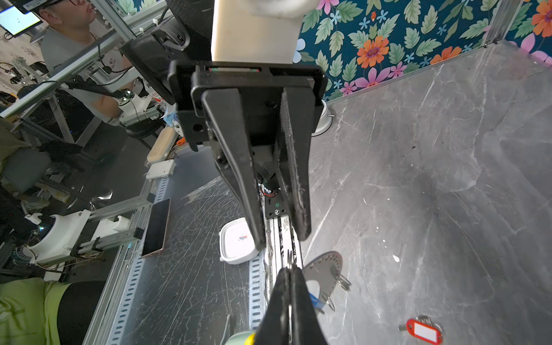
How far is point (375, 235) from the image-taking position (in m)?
0.416

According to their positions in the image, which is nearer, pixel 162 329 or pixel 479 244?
pixel 479 244

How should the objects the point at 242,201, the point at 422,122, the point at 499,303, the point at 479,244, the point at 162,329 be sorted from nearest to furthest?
the point at 242,201
the point at 499,303
the point at 479,244
the point at 162,329
the point at 422,122

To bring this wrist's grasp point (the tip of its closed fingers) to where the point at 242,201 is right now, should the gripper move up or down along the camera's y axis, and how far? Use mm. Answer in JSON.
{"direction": "up", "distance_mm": 33}

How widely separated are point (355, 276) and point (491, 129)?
18.00 inches

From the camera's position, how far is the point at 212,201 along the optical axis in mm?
596

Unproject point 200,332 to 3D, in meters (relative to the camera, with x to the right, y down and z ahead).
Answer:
(-0.191, 0.335, 0.416)

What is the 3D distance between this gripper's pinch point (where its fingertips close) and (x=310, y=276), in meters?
0.359

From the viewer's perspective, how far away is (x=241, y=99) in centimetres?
10.7

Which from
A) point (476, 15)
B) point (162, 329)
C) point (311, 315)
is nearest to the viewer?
point (311, 315)

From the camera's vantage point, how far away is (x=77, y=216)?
69.6cm

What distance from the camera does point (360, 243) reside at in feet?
1.366

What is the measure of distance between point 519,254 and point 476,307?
11.8 cm

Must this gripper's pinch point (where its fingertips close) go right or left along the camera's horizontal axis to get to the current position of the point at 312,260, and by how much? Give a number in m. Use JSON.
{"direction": "right", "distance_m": 0.051}

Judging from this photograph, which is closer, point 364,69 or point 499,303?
point 499,303

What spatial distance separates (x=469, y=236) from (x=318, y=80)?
43.0 cm

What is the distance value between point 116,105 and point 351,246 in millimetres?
1535

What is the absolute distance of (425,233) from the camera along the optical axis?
39.0cm

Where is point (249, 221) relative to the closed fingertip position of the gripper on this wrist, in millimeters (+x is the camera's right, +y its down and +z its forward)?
(-19, -25, 1)

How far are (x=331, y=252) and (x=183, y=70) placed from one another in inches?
16.31

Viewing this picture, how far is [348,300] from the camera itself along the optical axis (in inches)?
14.63

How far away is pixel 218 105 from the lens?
0.333ft

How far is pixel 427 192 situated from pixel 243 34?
18.83 inches

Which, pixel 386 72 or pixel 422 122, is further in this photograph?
pixel 386 72

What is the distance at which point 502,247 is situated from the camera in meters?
0.343

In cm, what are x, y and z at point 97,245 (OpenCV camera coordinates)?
(-62.3, 23.8, 62.6)

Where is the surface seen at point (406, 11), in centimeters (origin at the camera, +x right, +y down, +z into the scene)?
(34.2, -42.5, 56.7)
